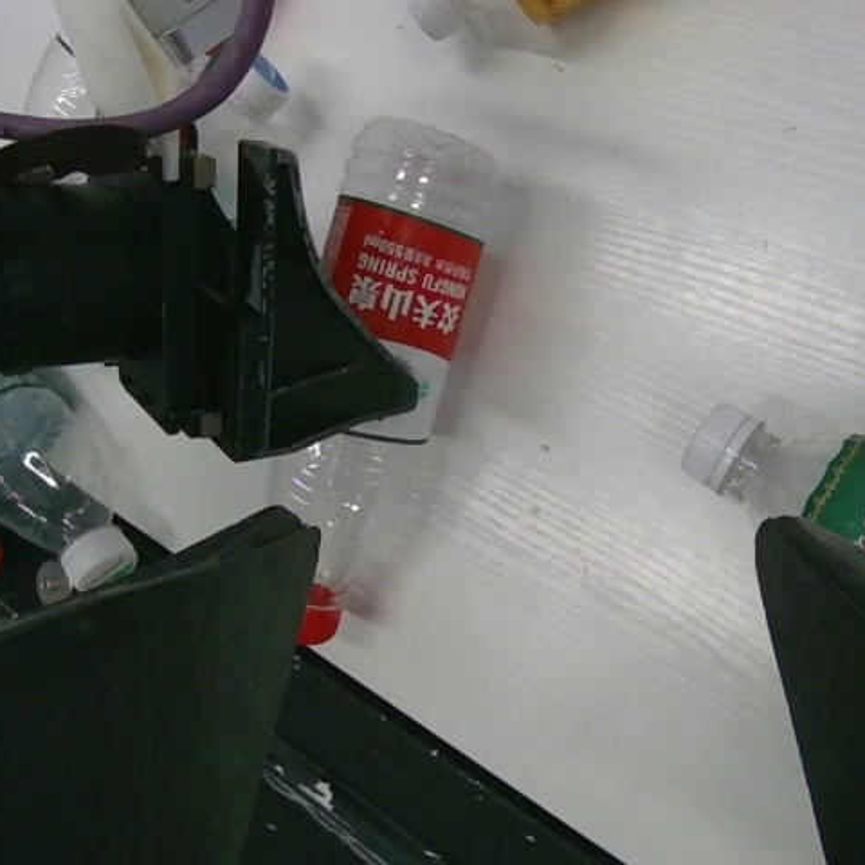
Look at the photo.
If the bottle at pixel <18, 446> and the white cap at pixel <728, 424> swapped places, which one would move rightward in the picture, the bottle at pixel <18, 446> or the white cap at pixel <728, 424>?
The bottle
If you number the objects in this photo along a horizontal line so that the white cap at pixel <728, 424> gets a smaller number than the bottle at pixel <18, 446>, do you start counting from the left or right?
Right
